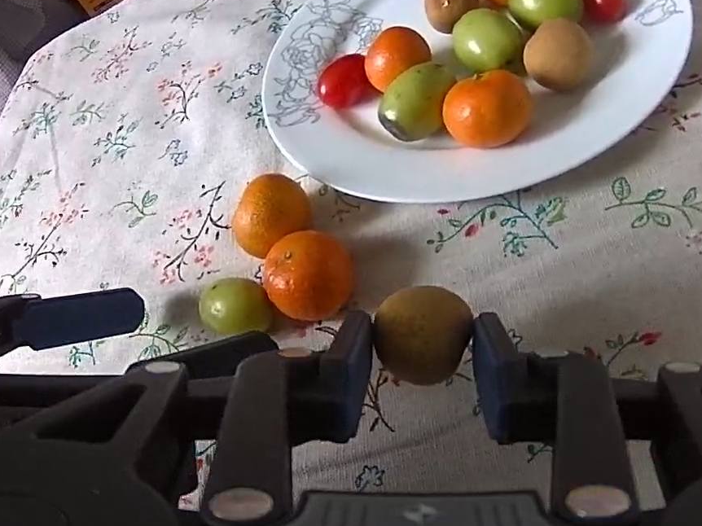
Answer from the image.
If a laser pointer held at the orange seen at 306,269 put its dot on the kiwi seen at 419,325, in which direction across the image was it shining, left or right?
Answer:
right
If you reflected this image in a mirror held along its side edge, would the reflection show the kiwi to the right or left of the orange seen at 306,269?
Answer:
left
If this photo were flipped upside down, would the kiwi appear above the green fruit seen at 410,108?
Answer:
yes
